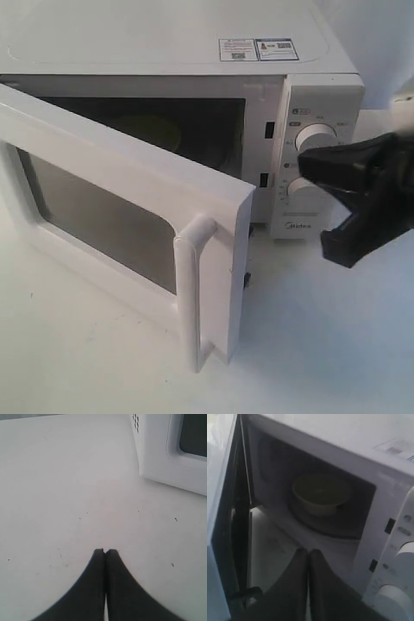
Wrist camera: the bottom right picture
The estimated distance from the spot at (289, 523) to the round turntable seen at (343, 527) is 0.102 m.
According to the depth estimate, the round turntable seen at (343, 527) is 0.405 m from the camera.
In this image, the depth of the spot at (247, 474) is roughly 0.414 m.
